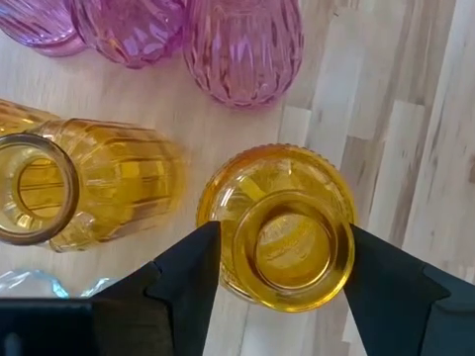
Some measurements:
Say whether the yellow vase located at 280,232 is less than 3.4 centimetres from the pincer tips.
Yes
